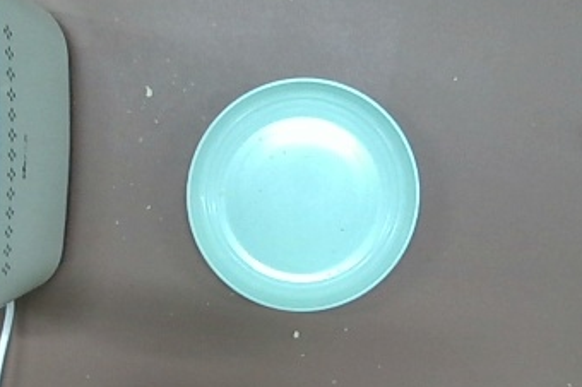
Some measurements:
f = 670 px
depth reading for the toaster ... 47.0 cm.
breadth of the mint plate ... 20.1 cm.
